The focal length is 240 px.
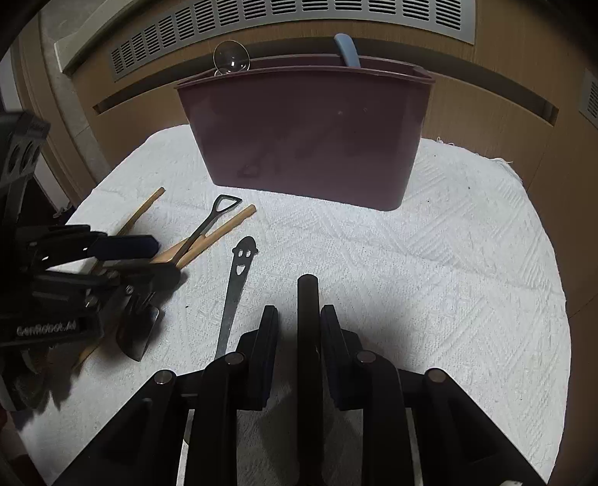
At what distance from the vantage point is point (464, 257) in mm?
139

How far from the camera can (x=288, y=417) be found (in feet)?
0.301

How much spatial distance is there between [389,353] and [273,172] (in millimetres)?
150

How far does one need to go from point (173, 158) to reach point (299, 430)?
0.321 m

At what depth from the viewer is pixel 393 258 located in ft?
0.475

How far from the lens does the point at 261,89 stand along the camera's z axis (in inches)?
4.99

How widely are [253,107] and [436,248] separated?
0.159 meters

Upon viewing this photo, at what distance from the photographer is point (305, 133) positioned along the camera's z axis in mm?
145

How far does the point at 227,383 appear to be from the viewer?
0.207 feet

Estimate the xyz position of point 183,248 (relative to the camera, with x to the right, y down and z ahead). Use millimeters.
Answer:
(-86, 4, 162)

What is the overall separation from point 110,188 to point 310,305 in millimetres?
326

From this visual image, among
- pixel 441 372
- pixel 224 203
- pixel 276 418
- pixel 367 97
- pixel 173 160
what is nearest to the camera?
pixel 441 372

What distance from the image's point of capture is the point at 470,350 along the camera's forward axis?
0.324 ft

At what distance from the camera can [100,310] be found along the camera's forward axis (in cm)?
8.0

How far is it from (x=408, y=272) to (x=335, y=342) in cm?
7.5

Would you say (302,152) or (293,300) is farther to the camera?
(302,152)

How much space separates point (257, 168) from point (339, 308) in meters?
0.124

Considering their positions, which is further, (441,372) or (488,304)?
(488,304)

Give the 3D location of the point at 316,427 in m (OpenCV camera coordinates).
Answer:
(0.009, 0.086, 0.086)

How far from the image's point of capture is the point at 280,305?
5.20 inches

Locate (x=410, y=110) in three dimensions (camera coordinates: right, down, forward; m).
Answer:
(0.064, -0.077, 0.109)

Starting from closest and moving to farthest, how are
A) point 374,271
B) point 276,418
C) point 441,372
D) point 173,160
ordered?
point 441,372 < point 276,418 < point 374,271 < point 173,160

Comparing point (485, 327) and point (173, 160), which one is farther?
point (173, 160)
